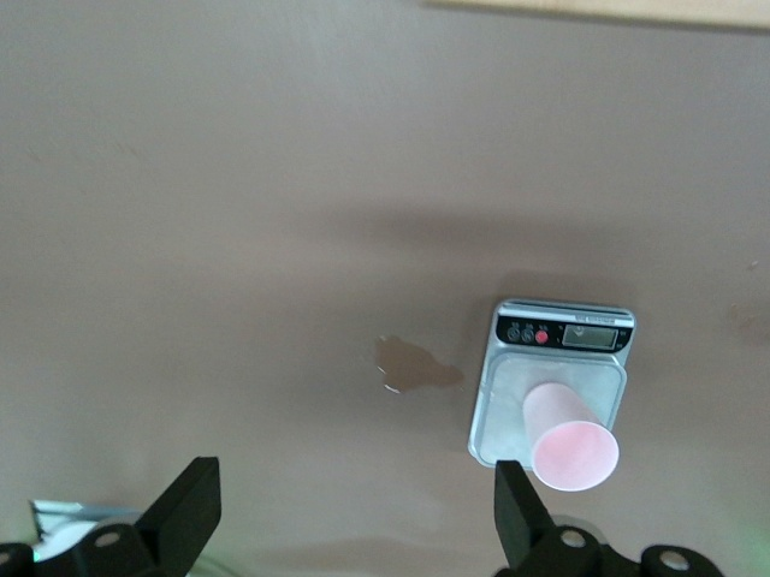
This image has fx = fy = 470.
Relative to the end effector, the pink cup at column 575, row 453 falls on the right.
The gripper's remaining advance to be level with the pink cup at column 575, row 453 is 24.3 cm.
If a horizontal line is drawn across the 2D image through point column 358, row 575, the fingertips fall above it.
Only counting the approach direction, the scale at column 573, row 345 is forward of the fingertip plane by 31.5 cm.
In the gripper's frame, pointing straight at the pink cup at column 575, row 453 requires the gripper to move down.
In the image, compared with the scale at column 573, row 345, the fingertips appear lower.
